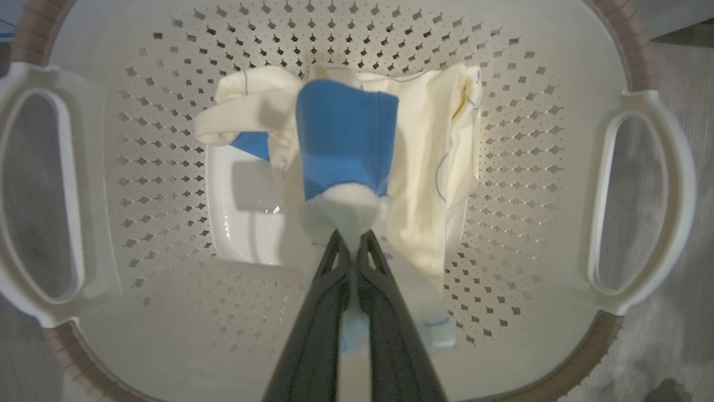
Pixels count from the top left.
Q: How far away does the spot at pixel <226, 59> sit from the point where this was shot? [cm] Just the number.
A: 19.1
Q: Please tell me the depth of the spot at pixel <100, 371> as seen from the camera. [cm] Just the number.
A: 13.9
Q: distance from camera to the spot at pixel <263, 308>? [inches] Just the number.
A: 8.7
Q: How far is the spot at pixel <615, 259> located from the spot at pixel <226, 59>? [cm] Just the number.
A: 47.3
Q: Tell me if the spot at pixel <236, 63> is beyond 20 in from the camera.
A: No.
